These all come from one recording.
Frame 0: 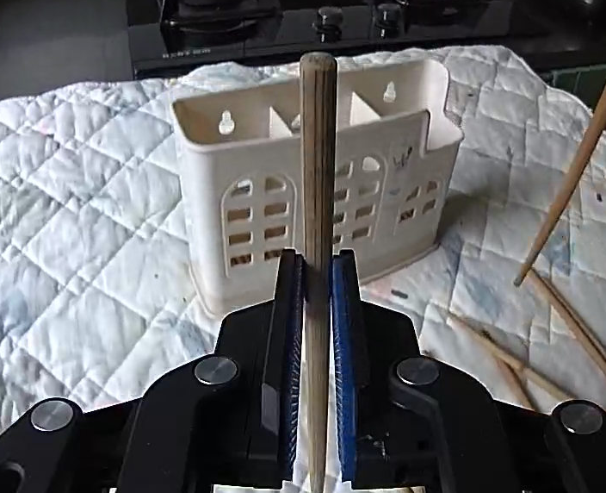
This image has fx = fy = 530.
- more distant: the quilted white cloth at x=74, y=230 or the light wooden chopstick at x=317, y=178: quilted white cloth
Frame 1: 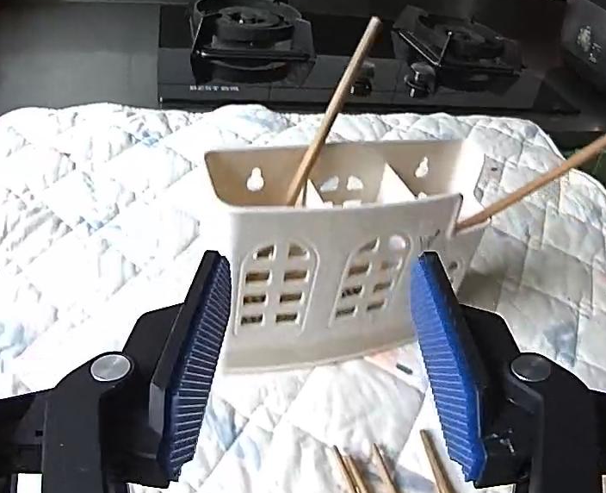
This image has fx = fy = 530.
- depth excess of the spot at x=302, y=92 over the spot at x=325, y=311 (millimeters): 420
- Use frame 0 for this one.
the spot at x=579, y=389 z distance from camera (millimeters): 330
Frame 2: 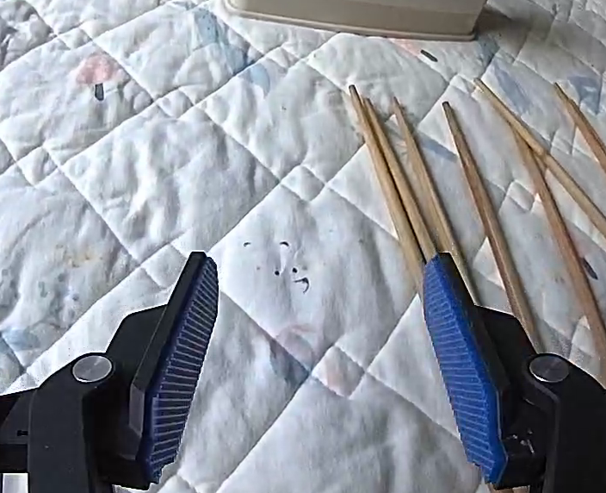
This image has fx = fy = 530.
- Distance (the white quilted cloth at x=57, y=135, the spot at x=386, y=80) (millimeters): 194
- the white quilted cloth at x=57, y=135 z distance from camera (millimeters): 225
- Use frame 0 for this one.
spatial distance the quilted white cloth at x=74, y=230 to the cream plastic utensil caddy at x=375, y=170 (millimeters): 260
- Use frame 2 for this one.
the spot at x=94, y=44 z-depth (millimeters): 269
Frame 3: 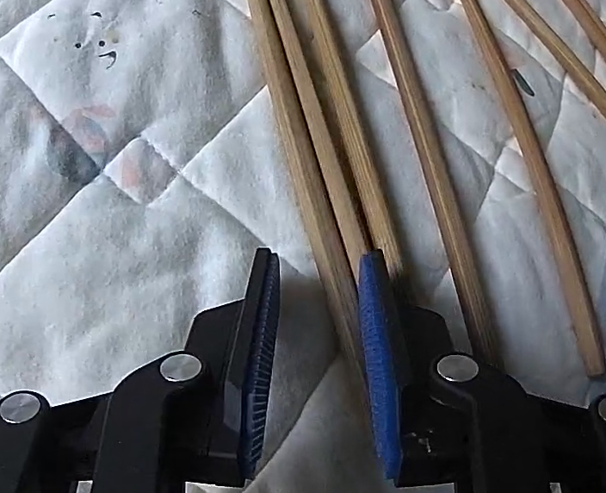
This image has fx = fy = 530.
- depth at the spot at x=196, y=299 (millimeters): 130
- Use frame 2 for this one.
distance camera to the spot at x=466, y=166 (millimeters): 279
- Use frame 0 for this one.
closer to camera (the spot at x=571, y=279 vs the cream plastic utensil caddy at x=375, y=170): cream plastic utensil caddy at x=375, y=170
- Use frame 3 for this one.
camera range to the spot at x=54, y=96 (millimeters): 140
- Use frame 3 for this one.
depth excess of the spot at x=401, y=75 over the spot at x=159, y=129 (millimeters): 31
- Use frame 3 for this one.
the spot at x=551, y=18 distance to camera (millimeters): 234
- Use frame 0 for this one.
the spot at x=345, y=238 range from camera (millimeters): 359
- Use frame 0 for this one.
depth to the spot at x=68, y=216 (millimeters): 433
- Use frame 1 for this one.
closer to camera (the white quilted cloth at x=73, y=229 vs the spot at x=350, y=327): spot at x=350, y=327
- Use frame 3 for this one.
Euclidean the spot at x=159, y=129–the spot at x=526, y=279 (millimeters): 120
